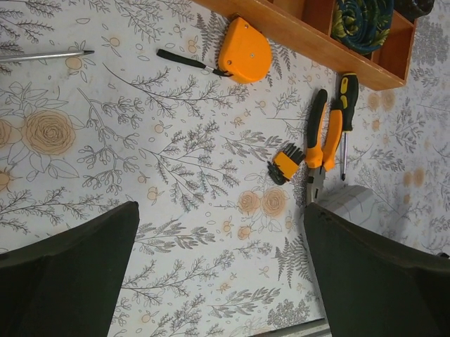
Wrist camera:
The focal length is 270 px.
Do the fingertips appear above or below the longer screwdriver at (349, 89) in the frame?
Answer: Below.
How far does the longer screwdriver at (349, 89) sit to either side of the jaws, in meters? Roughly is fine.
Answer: 0.18 m to the right.
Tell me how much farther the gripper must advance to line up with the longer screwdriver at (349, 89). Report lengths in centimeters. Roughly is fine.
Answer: Approx. 26 cm.
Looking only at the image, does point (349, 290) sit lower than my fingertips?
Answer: Yes.
